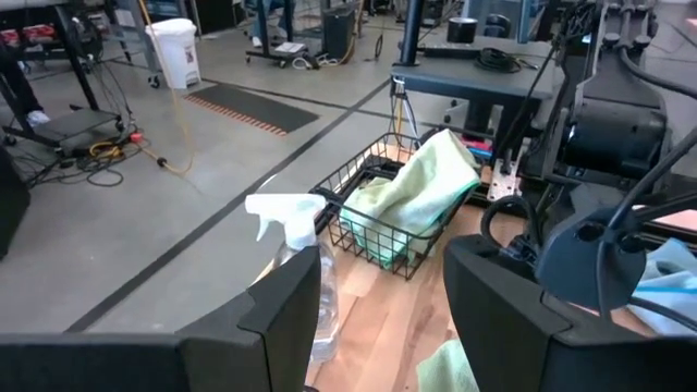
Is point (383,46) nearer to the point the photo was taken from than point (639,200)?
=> Nope.
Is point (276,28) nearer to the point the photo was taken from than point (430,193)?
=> Nope.
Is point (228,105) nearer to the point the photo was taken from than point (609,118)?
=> Nope.
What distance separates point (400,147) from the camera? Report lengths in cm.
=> Depth: 93.8cm.
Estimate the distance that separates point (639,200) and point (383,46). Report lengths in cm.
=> That's roughly 538.4cm.
